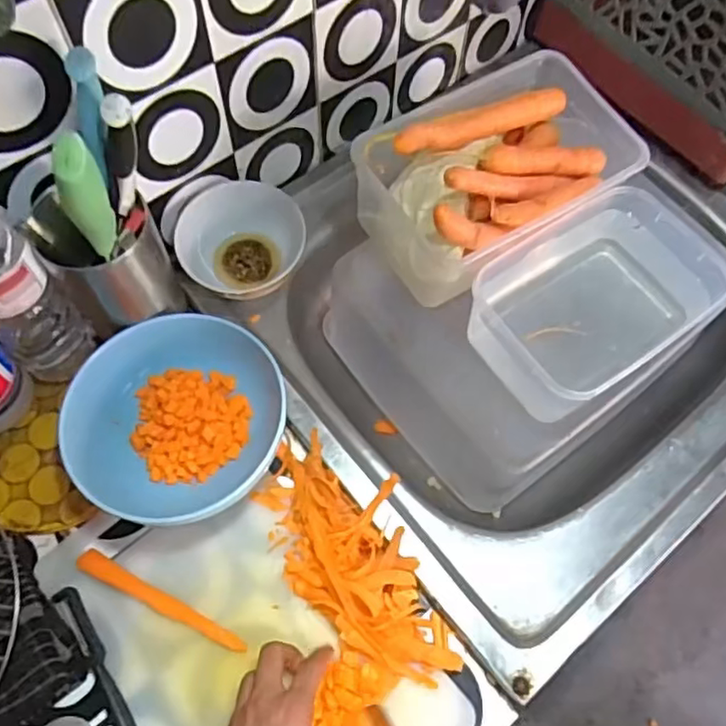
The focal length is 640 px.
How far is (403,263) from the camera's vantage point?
1.872 ft

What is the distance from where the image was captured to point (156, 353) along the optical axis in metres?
0.53

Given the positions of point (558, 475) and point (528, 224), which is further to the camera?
point (558, 475)

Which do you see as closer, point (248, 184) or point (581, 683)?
point (248, 184)

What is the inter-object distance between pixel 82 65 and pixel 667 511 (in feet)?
1.83

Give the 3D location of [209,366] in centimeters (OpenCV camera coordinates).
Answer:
(-13.3, 0.3, 55.2)

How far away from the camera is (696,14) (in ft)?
1.92

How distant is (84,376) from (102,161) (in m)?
0.17

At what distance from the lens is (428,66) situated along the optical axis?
26.70 inches

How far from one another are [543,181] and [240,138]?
275mm

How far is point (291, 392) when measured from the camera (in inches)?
22.53

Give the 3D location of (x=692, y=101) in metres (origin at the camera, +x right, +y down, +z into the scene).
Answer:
(0.330, -0.262, 0.638)

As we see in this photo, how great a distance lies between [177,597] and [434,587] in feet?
0.69

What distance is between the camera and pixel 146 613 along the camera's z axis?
51.0 cm

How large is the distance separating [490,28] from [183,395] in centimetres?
51.2

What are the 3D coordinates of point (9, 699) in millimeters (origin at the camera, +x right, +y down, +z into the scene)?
(-253, 241, 457)

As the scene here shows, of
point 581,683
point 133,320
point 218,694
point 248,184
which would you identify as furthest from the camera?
point 581,683

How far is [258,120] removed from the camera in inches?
22.62

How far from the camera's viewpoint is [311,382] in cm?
59.0

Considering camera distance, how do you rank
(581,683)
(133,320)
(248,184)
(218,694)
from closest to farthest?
(218,694)
(133,320)
(248,184)
(581,683)

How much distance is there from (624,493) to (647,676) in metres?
0.87

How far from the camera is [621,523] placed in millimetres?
549

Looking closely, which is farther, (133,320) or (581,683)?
(581,683)
